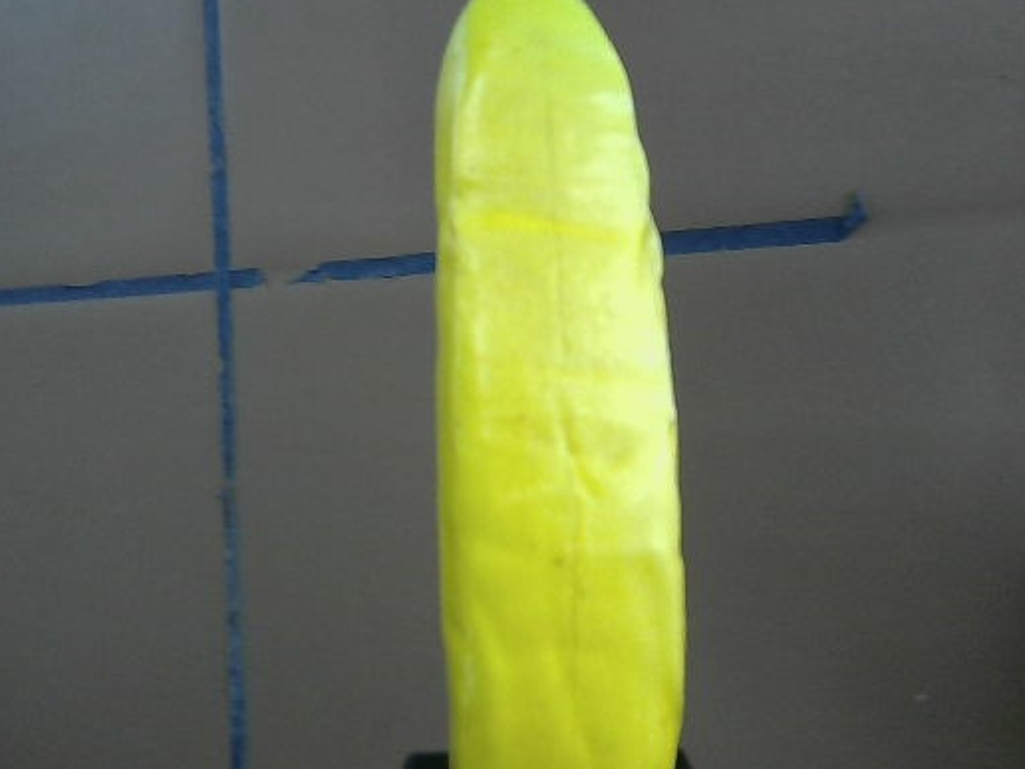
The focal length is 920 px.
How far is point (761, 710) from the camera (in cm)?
37.4
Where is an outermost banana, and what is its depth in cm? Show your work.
Location: (563, 567)
Opposite edges: (438, 378), (668, 370)
Apparent size = sqrt((668 - 438)^2 + (378 - 370)^2) = 230 px
True size: about 3.2 cm
Depth = focal length * true size / apparent size = 920 * 3.2 / 230 = 12.8 cm
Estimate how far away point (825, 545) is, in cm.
36.6
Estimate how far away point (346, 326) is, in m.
0.46
